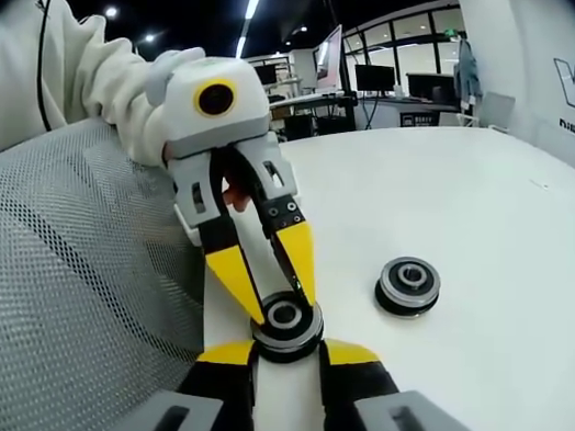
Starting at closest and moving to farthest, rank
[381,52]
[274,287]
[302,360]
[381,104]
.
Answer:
[302,360]
[274,287]
[381,104]
[381,52]

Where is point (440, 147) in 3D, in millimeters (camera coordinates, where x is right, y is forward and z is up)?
(354, 439, 164)

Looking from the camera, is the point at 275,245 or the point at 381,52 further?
the point at 381,52

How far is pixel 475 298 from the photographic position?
0.388 feet

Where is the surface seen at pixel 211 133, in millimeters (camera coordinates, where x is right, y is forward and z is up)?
(-53, 150, 59)

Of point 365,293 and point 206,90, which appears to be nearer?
point 206,90

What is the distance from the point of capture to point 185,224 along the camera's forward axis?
0.14 m

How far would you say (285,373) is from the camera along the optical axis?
106mm

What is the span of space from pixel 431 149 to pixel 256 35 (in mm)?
5174

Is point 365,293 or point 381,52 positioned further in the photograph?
point 381,52

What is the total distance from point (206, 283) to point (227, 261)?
0.07 meters

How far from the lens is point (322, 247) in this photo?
0.659ft

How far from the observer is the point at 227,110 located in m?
0.14

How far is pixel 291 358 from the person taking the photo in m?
0.11

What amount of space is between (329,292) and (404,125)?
2248 millimetres

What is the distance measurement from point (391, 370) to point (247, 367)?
7.8 cm

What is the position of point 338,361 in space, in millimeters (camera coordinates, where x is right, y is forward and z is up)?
(22, 83, -61)

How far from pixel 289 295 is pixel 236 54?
603.0cm

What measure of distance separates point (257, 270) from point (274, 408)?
11.5 cm

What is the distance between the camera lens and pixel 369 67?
2.22 metres

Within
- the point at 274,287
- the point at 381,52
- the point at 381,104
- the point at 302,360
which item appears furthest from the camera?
the point at 381,52

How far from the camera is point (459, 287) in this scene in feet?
0.43

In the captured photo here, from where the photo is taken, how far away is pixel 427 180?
292 millimetres
